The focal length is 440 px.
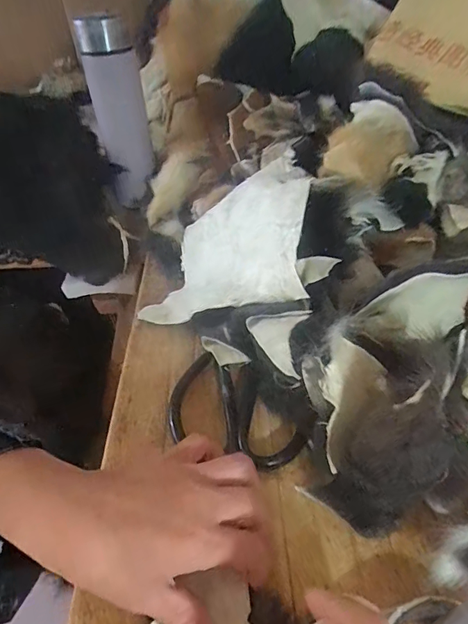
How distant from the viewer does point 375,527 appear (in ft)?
0.859

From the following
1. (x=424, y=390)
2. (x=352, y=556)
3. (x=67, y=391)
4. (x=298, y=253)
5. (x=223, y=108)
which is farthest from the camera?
(x=67, y=391)

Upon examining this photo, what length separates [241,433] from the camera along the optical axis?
0.333m

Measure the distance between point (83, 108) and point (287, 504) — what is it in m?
0.907

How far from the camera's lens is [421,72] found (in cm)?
47.9

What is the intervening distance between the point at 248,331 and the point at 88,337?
49.0 cm

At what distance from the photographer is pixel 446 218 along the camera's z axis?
0.375m

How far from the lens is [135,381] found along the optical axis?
14.66 inches

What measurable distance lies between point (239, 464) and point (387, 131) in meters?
0.303

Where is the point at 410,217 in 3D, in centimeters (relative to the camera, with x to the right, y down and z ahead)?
(14.8, -7.9, 36.7)

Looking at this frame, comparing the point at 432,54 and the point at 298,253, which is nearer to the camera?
the point at 298,253

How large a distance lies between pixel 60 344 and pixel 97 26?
1.614 feet

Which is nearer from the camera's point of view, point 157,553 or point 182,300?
point 157,553

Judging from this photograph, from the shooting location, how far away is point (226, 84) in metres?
0.554

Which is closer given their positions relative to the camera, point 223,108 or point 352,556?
point 352,556

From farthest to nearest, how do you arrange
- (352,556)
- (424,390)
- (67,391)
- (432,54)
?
1. (67,391)
2. (432,54)
3. (352,556)
4. (424,390)

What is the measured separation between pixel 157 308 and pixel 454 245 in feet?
0.883

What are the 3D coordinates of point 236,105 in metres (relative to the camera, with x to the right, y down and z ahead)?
(0.003, -0.263, 0.554)

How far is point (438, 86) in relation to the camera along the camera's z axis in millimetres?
465

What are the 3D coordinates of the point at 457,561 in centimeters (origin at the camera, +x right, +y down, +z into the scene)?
(13.1, 14.6, 25.4)

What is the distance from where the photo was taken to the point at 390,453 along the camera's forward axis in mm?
257

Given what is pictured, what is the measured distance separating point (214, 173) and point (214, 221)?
144mm

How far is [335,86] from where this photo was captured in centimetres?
51.4
